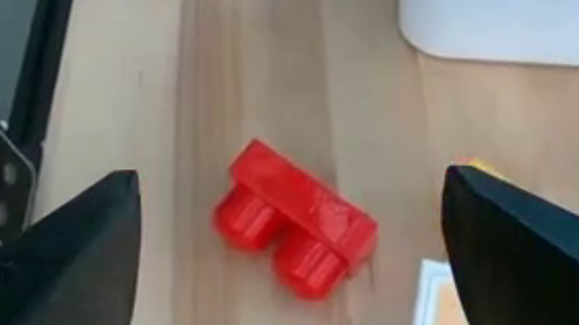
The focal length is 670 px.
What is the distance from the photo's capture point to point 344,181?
12.22 inches

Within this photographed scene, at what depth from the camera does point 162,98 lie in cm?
33.3

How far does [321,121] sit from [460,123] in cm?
6.5

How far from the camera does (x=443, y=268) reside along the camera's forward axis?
0.894 feet

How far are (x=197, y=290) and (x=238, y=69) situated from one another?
4.53 inches

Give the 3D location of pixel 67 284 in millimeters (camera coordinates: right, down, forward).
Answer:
(-24, 13, 72)

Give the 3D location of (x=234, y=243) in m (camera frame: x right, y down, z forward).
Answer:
(-0.023, 0.032, 0.281)

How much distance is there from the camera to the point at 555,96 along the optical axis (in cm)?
33.1

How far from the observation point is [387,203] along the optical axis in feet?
1.002

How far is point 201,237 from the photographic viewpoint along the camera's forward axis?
0.298m

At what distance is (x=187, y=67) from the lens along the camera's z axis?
1.121 feet

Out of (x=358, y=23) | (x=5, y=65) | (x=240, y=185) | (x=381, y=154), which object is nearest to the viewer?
(x=240, y=185)

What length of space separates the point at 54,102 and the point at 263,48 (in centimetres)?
11.0

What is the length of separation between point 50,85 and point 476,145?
0.211 meters

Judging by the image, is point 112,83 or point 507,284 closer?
point 507,284

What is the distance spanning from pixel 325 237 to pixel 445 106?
105mm

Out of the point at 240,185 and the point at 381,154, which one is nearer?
the point at 240,185

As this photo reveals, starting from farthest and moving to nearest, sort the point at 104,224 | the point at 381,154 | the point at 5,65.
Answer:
the point at 5,65 → the point at 381,154 → the point at 104,224

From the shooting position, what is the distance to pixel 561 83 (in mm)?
336

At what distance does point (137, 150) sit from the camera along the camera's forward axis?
319 millimetres

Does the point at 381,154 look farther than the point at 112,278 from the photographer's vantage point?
Yes

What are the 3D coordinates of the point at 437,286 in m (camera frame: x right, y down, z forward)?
(0.056, 0.047, 0.269)

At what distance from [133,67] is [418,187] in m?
0.154
